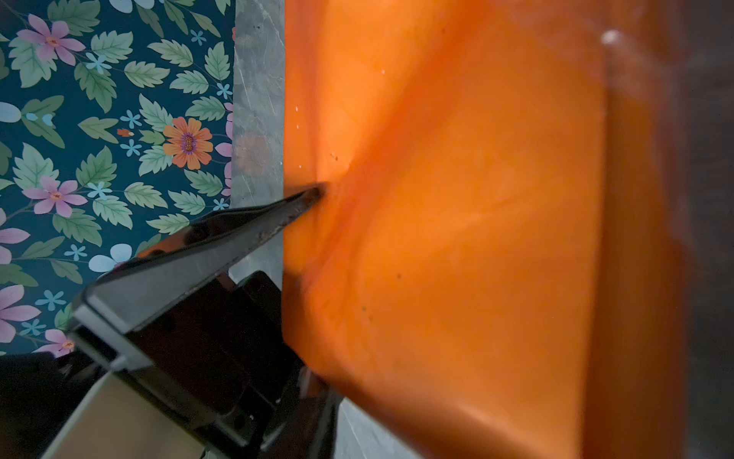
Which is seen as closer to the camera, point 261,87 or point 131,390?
point 131,390

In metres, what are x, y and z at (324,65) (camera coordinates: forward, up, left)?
(0.089, 0.051, 0.021)

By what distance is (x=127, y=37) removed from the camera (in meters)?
0.495

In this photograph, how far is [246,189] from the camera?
0.469m

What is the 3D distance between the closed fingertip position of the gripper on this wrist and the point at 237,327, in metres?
0.086

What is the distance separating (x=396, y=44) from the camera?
6.5 centimetres

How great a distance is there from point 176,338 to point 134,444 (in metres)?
0.034

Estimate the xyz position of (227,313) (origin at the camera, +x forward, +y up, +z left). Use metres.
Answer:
(0.133, -0.045, 0.082)

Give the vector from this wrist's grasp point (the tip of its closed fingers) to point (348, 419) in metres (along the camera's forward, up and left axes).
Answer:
(0.124, -0.108, 0.031)

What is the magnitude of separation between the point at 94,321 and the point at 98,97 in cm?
63.8

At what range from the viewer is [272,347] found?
14.5 cm

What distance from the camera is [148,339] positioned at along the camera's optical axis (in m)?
0.099

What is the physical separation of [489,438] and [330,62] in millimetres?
100

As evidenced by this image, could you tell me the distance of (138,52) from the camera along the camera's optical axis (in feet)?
1.664

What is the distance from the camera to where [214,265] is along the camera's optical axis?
9.5 centimetres

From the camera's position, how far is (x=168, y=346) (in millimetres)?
103

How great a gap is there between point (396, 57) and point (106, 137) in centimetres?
69.9

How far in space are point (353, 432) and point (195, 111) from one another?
0.672 m

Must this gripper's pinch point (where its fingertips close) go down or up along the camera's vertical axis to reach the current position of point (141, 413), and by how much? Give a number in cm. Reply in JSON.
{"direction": "down", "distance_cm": 2.1}

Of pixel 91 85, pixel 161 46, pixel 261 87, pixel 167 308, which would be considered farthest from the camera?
pixel 161 46

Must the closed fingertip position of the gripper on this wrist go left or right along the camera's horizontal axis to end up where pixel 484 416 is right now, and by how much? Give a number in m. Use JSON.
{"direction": "right", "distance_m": 0.016}

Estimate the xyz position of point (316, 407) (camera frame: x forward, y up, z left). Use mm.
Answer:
(74, -51, 20)

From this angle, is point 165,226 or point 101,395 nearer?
point 101,395

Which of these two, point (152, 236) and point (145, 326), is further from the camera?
point (152, 236)

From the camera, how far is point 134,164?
522 millimetres

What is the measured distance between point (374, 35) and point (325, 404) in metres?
0.102

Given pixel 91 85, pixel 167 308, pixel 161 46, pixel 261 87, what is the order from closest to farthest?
pixel 167 308
pixel 261 87
pixel 91 85
pixel 161 46
